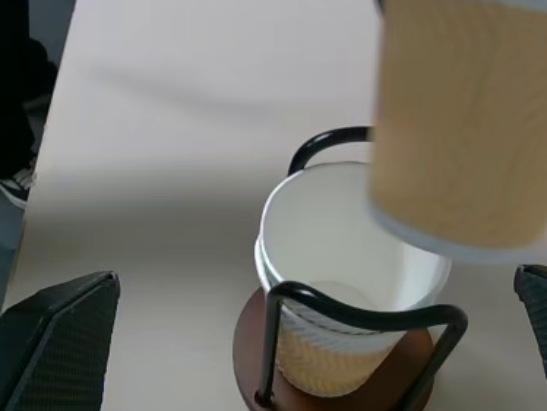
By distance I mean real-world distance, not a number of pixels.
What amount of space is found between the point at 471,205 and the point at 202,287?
0.644 feet

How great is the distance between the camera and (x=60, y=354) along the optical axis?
0.075 m

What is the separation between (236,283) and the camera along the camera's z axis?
0.339 meters

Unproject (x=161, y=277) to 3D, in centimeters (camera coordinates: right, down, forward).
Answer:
(-6.7, 4.2, 33.9)

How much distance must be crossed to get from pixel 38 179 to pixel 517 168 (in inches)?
12.27

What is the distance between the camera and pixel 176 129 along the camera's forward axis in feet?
1.368

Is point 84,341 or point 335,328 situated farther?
point 335,328

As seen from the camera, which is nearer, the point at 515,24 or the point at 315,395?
the point at 515,24

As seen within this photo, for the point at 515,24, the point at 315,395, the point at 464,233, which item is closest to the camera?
the point at 515,24

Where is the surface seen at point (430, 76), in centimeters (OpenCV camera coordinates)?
(4.4, -3.6, 16.4)

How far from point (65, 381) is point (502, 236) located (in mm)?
145

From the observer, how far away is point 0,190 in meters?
1.318

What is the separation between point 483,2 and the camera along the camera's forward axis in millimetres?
147

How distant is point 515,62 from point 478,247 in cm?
6.0

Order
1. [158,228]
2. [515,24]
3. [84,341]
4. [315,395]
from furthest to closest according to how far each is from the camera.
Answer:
[158,228]
[315,395]
[515,24]
[84,341]

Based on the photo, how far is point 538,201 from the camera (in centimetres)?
17.5

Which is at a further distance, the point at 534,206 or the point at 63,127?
the point at 63,127

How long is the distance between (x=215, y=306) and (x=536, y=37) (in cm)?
23.0

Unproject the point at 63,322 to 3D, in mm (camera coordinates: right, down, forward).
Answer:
(-29, 16, 77)

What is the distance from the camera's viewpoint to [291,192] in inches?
9.41

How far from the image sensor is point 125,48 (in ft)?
1.542

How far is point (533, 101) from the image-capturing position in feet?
0.509

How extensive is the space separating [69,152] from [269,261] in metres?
0.225
